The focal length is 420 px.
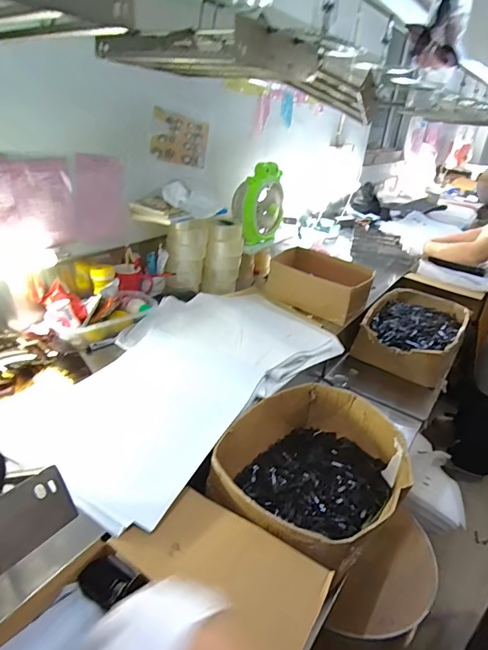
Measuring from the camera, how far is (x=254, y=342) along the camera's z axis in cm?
103.9

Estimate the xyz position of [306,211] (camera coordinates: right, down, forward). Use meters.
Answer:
(0.322, -0.588, 2.163)

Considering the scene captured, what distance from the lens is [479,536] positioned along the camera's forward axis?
5.424 ft

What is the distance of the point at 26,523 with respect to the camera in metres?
0.362

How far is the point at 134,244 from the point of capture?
123.1 centimetres

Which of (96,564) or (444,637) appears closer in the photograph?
(96,564)

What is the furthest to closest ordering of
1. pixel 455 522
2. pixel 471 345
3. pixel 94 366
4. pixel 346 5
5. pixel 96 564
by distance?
pixel 471 345 → pixel 346 5 → pixel 455 522 → pixel 94 366 → pixel 96 564

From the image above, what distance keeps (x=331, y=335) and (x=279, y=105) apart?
107.0cm

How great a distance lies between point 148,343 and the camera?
101.6 centimetres

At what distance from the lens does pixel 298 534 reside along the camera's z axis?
62.5 centimetres

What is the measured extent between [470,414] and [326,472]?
4.899ft

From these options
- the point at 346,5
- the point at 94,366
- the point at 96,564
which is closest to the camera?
the point at 96,564

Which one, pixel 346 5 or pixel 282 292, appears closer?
pixel 282 292

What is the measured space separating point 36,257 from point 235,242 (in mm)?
572

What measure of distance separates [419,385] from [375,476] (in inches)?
17.77

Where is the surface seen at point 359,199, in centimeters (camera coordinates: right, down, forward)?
(67.0, -73.2, 242.3)

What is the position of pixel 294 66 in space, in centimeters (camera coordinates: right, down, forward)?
(8.9, -45.2, 73.0)

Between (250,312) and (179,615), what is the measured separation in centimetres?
85.4

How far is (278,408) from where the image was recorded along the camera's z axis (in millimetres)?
913

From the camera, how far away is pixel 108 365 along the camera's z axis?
931 mm

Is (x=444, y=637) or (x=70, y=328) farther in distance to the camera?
(x=444, y=637)

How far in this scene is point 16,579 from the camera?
0.648 metres

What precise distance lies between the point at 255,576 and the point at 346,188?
7.204ft
